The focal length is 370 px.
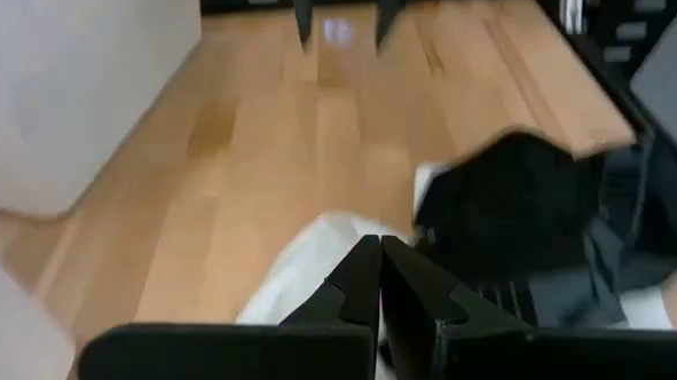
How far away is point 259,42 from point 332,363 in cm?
53.6

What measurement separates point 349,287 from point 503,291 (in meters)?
0.149

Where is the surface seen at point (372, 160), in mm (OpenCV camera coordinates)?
(34, -29, 370)

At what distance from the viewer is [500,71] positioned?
0.460 meters

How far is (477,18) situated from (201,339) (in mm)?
603

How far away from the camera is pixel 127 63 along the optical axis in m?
0.364

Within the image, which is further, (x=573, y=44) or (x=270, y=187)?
(x=573, y=44)

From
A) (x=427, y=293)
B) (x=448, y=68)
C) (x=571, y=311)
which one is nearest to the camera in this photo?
(x=427, y=293)

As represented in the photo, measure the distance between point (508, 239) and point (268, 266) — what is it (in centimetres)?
18.1

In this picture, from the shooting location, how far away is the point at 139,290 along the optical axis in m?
0.292

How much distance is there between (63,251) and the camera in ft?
1.033

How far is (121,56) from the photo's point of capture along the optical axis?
1.158ft

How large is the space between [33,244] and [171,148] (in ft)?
0.483

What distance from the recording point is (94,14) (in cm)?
30.3

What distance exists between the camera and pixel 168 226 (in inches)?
12.86

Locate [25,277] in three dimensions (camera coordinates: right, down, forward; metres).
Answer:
(-0.259, 0.073, 0.301)

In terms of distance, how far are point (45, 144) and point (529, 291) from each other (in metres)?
0.357

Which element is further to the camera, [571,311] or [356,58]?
[356,58]

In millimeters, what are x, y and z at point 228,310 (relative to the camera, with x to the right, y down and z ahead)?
(-84, 92, 281)

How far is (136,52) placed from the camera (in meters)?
0.374

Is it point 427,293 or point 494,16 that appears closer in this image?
point 427,293

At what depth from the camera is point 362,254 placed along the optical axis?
0.089m

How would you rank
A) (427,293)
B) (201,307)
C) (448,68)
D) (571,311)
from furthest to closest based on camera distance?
(448,68) > (201,307) > (571,311) > (427,293)
